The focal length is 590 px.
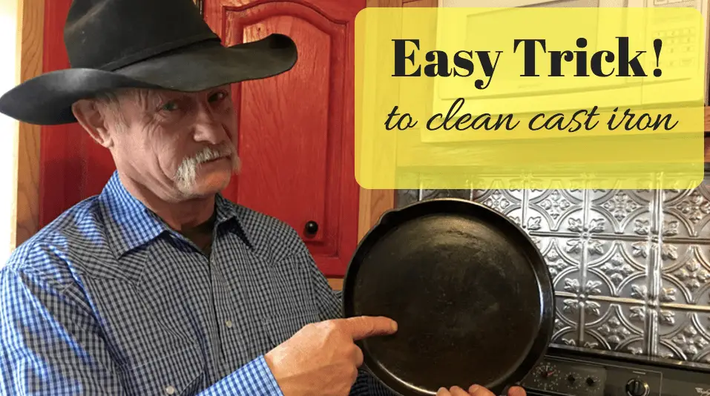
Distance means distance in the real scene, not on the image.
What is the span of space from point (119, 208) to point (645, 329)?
4.09ft

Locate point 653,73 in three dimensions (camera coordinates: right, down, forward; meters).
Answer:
(0.61, -0.26, 1.20)

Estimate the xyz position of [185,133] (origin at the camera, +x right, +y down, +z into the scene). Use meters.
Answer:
(-0.28, -0.11, 0.98)

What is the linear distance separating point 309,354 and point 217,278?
0.27m

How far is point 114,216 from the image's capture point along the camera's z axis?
102 cm

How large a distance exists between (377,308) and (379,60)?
0.85m

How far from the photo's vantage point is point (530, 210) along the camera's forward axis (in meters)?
1.63

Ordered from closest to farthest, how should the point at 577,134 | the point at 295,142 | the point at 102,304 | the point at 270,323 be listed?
the point at 102,304 < the point at 270,323 < the point at 577,134 < the point at 295,142

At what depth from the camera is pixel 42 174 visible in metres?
1.14

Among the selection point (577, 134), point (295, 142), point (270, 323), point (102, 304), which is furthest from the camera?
point (295, 142)

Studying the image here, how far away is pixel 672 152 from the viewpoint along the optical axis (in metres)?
1.29

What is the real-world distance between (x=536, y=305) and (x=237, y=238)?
21.8 inches

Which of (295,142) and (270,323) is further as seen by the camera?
(295,142)

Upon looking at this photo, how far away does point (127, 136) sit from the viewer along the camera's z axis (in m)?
0.99

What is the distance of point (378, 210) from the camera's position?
1696 mm

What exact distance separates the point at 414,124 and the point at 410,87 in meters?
0.11

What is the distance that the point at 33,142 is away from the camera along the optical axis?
1.12 meters

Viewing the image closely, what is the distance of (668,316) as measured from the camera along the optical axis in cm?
143

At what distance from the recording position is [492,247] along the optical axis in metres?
1.02

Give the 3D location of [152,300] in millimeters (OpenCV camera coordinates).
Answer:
(-322, 164, 935)

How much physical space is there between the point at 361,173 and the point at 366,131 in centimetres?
12

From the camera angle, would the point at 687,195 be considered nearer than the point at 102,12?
No

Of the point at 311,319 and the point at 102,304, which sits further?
the point at 311,319
